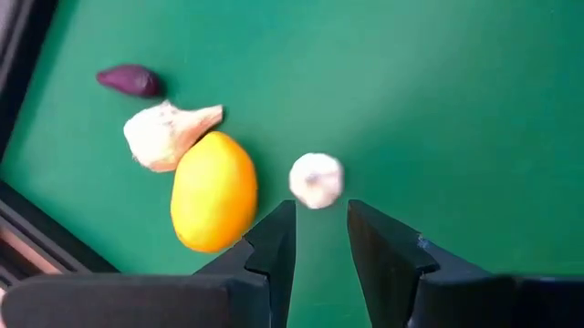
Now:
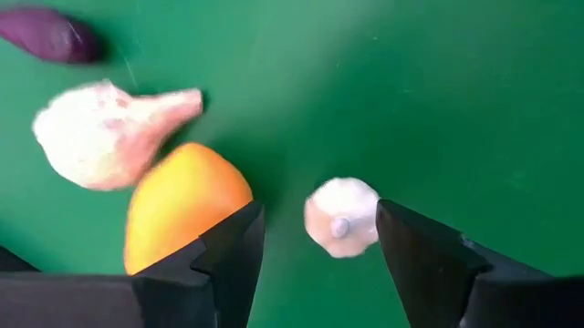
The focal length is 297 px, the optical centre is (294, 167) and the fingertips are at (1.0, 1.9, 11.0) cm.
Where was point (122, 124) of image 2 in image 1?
[173, 124]
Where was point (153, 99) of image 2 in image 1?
[193, 111]
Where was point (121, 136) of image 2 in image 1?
[172, 131]
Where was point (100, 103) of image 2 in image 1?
[161, 113]
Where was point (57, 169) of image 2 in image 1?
[134, 152]
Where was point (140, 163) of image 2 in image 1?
[182, 151]
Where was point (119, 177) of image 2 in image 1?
[169, 157]
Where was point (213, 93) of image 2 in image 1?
[230, 109]
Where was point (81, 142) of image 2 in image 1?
[149, 135]
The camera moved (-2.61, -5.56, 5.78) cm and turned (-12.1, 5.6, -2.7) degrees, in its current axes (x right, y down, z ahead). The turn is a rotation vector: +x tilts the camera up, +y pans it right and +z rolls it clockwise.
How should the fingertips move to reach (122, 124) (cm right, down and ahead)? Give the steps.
Match in image 1: (173, 124)
Lens distortion: small
With the camera's turn undone = (173, 124) rotated by (12.1, -5.6, 2.7) degrees = (133, 46)
Shift in y = 46 - 124 = -78 px
Pixels from centre = 46 - 167 = -121 px
Depth = (focal length * move down - pixels from centre * move ahead) / shift = (297 * (-5.56) - (-121) * 5.78) / (-78) = (-1651.32 - (-699.38)) / (-78) = -951.94 / (-78) = 12.2 cm
Right of the camera = (x - centre x) * depth / focal length = (122 - 294) * 12.2 / 297 = -7.1 cm
Down from the camera = (y - centre y) * depth / focal length = (124 - 167) * 12.2 / 297 = -1.8 cm
Offset = (right, down, depth) - fingertips = (-7.1, -1.8, 12.2) - (1.0, 1.9, 11.0) = (-8.1, -3.7, 1.2) cm
Between the fingers? no
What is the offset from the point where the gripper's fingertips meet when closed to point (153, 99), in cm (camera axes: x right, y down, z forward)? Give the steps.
Match in image 1: (193, 111)
Lens distortion: small
With the camera's turn undone = (193, 111) rotated by (12.1, -5.6, 2.7) degrees = (156, 32)
Shift in y = 32 - 99 = -67 px
Pixels from centre = 32 - 167 = -135 px
Depth = (focal length * move down - pixels from centre * move ahead) / shift = (297 * (-5.56) - (-135) * 5.78) / (-67) = (-1651.32 - (-780.3)) / (-67) = -871.02 / (-67) = 13.0 cm
Right of the camera = (x - centre x) * depth / focal length = (153 - 294) * 13.0 / 297 = -6.2 cm
Down from the camera = (y - centre y) * depth / focal length = (99 - 167) * 13.0 / 297 = -3.0 cm
Offset = (right, down, depth) - fingertips = (-6.2, -3.0, 13.0) - (1.0, 1.9, 11.0) = (-7.2, -4.9, 2.0) cm
Between the fingers? no
